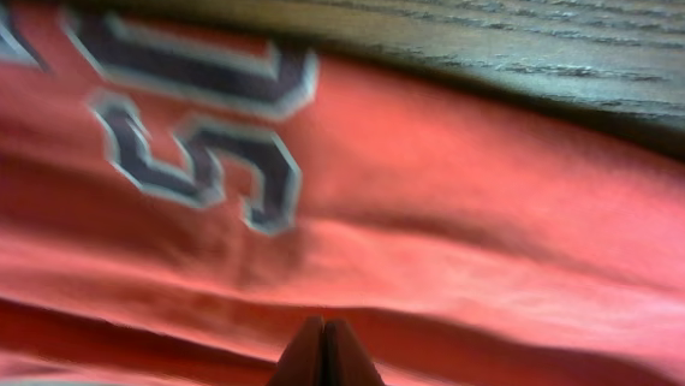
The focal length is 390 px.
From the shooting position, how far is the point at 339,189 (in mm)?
123

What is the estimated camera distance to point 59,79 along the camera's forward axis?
10.7cm

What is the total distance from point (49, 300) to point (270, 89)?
5.92 inches

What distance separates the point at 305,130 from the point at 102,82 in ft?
0.194

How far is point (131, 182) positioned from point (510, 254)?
129mm

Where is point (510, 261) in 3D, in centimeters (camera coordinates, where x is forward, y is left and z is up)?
(13.0, -5.5, -2.2)

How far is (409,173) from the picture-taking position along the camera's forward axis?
0.117 meters

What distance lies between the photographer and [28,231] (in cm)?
14.5

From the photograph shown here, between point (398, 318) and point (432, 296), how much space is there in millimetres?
22

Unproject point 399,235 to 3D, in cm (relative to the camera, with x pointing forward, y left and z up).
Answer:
(13.1, -1.9, -1.4)

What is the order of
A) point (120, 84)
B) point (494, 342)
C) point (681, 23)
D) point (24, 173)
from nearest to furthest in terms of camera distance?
point (681, 23) < point (120, 84) < point (24, 173) < point (494, 342)

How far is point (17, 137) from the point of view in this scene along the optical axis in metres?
0.121

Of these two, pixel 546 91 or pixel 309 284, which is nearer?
pixel 546 91

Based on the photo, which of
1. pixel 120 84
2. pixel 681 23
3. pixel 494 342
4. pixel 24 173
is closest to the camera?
pixel 681 23

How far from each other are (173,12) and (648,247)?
149 mm

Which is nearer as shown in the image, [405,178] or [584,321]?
[405,178]

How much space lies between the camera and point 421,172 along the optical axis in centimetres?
11.6

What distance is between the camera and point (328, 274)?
0.145m

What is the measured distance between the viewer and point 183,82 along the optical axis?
0.105m

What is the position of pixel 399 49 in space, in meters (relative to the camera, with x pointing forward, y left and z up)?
(0.094, -0.014, 0.034)

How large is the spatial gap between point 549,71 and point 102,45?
112 mm

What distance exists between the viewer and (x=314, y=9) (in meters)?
0.090
